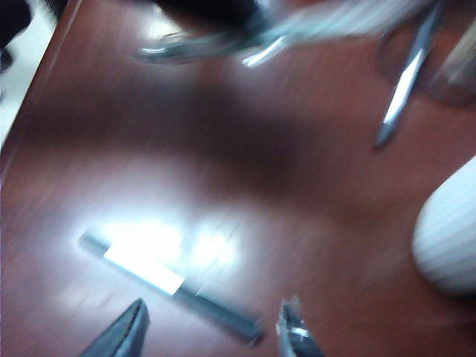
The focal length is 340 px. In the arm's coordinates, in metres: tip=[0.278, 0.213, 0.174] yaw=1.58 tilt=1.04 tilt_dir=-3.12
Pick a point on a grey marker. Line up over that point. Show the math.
Grey marker: at (172, 284)
Going straight down, the gripper lands at: (231, 336)
Gap right in the picture ≈ -0.040 m
Gap up in the picture ≈ 0.030 m
Picture right, in the arm's axes = (cos(yaw), sin(yaw)) = (cos(1.58), sin(1.58)) = (-0.009, 1.000)
Picture up, in the arm's axes = (-sin(yaw), cos(yaw)) = (-1.000, -0.009)
Move = gap right × picture right + gap up × picture up = -0.040 × (-0.009, 1.000) + 0.030 × (-1.000, -0.009) = (-0.030, -0.040) m
Goal = tip + move = (0.278, 0.213) + (-0.030, -0.040) = (0.248, 0.173) m
Length of the move = √((-0.030)² + (-0.040)²) = 0.050 m
Already lined up (within 0.02 m)? 0.050 ≥ 0.02, so no
